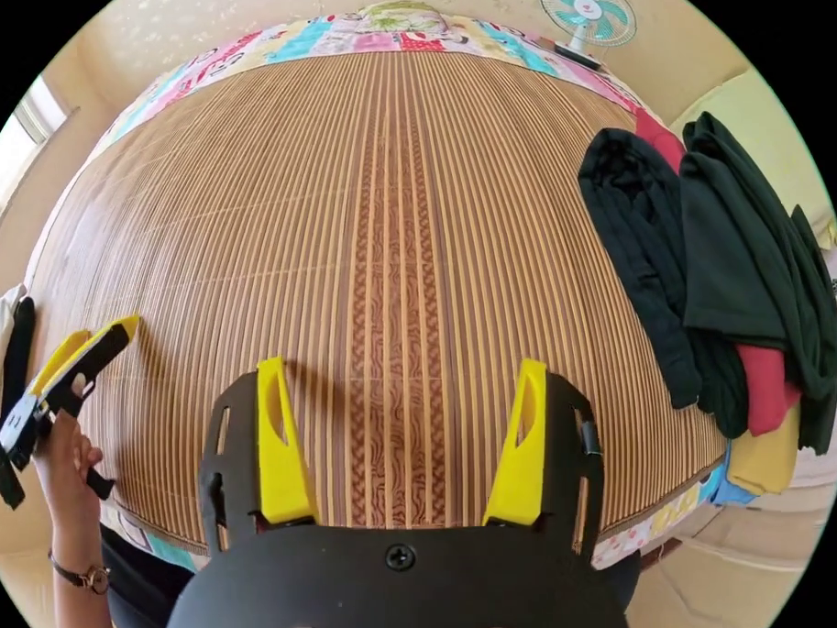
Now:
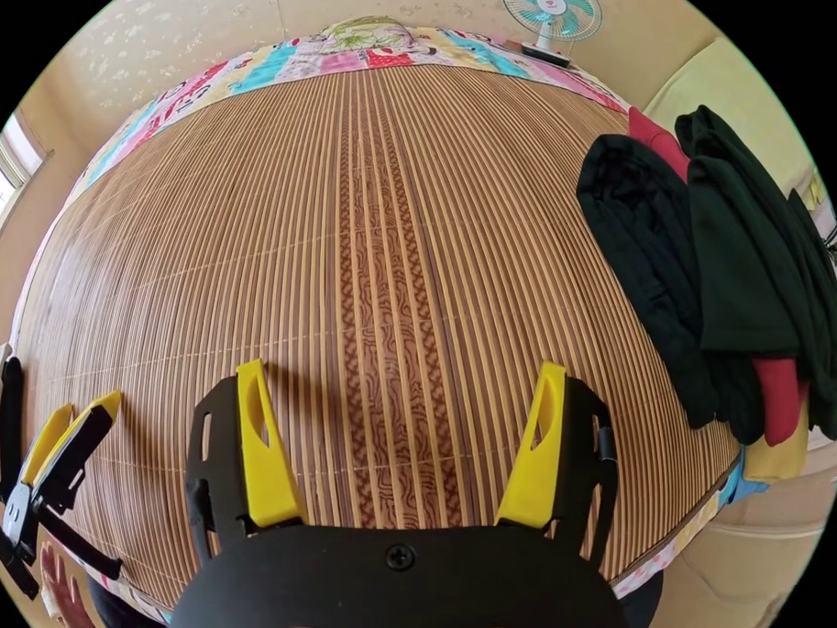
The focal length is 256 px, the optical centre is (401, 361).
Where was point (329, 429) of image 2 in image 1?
[334, 344]
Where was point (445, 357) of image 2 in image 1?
[442, 294]
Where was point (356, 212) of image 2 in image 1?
[377, 174]
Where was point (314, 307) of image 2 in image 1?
[333, 245]
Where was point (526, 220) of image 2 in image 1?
[528, 196]
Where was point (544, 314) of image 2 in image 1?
[534, 273]
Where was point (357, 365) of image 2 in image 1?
[364, 293]
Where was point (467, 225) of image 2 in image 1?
[473, 193]
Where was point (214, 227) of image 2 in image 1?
[246, 178]
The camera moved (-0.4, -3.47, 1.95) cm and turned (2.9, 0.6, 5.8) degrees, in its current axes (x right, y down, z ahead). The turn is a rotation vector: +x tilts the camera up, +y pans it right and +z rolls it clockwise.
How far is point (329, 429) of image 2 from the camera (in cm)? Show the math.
Same point in image 1: (334, 344)
Lens distortion: small
With the camera's turn undone = (334, 344) rotated by (-2.9, -0.6, -5.8) degrees = (331, 364)
Shift in y = 364 - 429 = -65 px
Pixels from centre = 364 - 361 = 3 px
Depth = (focal length * move down - pixels from centre * move ahead) / shift = (256 * (-3.47) - 3 * 1.95) / (-65) = (-888.32 - 5.85) / (-65) = -894.17 / (-65) = 13.8 cm
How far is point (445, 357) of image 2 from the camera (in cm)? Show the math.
Same point in image 1: (442, 294)
Lens distortion: small
With the camera's turn undone = (442, 294) rotated by (-2.9, -0.6, -5.8) degrees = (433, 304)
Shift in y = 304 - 357 = -53 px
Pixels from centre = 304 - 361 = -57 px
Depth = (focal length * move down - pixels from centre * move ahead) / shift = (256 * (-3.47) - (-57) * 1.95) / (-53) = (-888.32 - (-111.15)) / (-53) = -777.17 / (-53) = 14.7 cm
